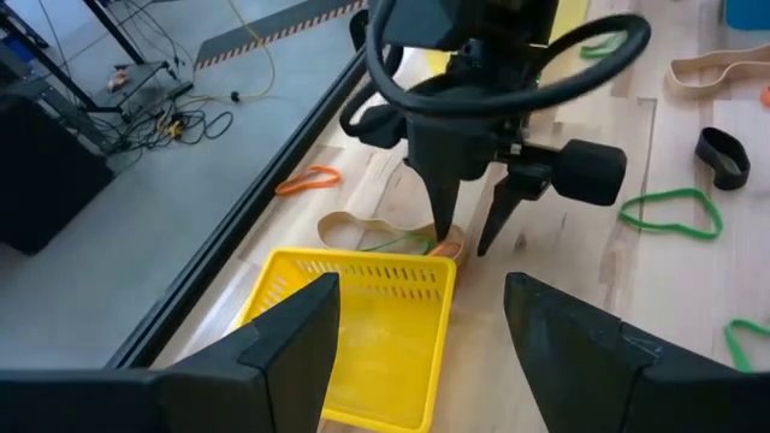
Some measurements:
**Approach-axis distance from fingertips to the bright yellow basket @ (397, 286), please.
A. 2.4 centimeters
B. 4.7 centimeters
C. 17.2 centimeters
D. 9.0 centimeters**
C. 17.2 centimeters

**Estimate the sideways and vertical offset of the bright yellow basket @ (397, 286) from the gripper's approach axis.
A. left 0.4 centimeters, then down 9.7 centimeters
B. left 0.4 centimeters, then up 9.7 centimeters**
A. left 0.4 centimeters, then down 9.7 centimeters

